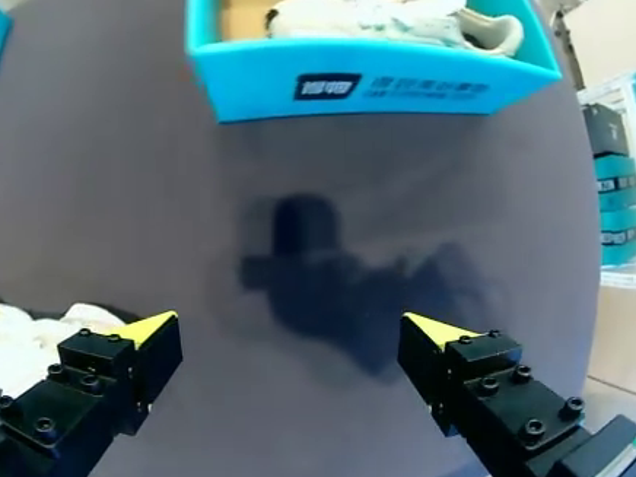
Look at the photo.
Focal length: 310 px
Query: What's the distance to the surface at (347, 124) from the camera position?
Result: The depth is 32.5 cm.
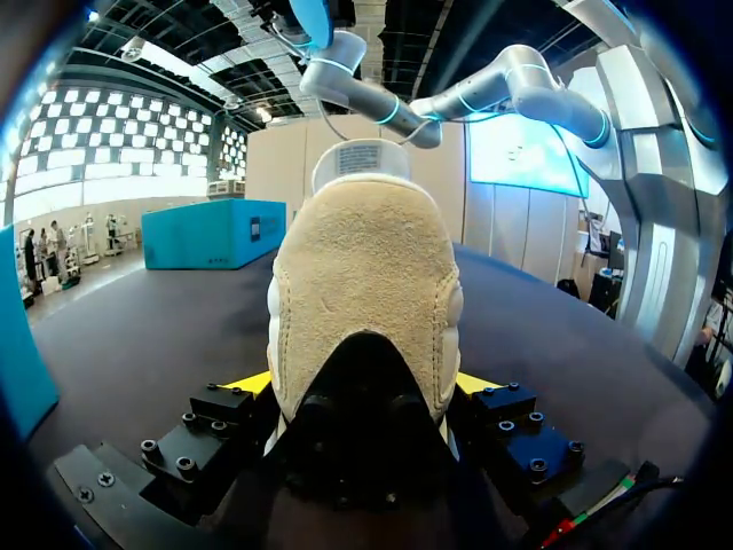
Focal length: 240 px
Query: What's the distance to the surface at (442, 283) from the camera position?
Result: The depth is 7.9 cm.
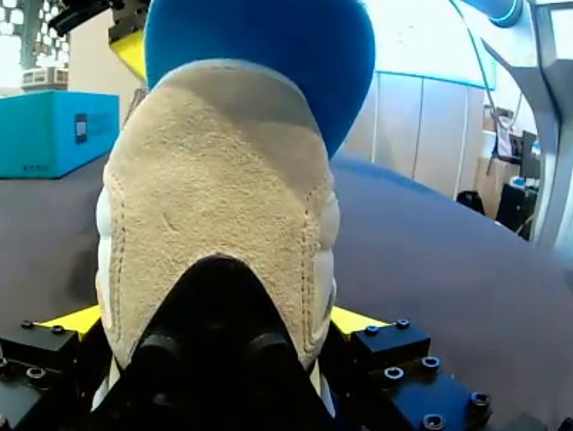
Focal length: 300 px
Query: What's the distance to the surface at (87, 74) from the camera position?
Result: The depth is 200.1 cm.
